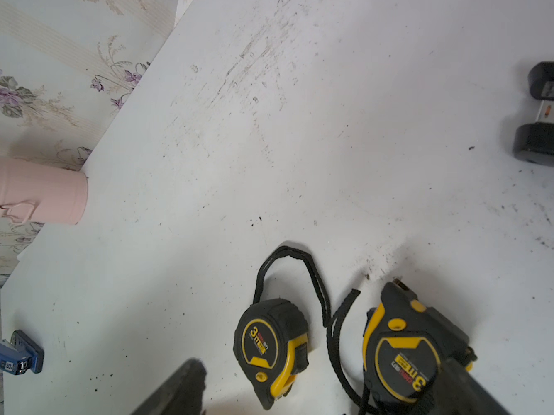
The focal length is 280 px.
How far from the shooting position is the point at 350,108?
0.240 metres

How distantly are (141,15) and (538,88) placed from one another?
0.506 metres

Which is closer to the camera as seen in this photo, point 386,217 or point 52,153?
point 386,217

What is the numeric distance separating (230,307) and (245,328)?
6.4 centimetres

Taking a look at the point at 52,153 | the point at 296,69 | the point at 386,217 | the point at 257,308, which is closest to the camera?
the point at 386,217

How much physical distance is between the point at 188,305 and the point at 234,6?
0.340 meters

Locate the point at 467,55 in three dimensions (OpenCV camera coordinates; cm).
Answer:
(13.8, -10.3, 18.7)

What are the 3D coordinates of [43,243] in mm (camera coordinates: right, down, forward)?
(-465, 69, 634)

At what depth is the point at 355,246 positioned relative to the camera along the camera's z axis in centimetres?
22.0

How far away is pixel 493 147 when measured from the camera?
0.170 m

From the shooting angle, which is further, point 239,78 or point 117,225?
point 117,225

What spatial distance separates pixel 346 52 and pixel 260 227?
173 mm

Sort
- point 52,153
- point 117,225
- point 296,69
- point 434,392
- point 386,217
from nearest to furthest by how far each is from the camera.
point 434,392 < point 386,217 < point 296,69 < point 117,225 < point 52,153

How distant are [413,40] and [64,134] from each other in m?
0.585

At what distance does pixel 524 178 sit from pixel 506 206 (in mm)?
19

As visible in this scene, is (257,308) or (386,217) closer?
(386,217)

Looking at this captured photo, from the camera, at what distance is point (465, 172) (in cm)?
17.8

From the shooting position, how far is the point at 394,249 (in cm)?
20.1

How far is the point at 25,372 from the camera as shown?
597mm

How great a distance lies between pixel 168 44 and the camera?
1.462ft

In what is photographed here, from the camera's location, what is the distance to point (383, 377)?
0.163 metres

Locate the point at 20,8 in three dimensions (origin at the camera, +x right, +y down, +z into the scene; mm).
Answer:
(-321, -235, 412)

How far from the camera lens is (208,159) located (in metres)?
0.348
